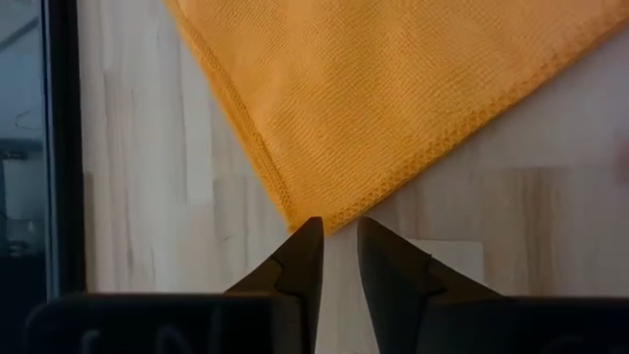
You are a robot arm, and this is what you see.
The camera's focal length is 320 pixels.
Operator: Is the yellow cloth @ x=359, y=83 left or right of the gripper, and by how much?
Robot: 0.7 centimetres right
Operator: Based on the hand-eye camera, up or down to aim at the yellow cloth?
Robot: up
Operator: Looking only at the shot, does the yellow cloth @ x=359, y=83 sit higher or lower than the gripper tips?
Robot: higher
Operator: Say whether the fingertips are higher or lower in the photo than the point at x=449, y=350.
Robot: higher
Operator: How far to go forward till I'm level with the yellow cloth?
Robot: 3.9 centimetres
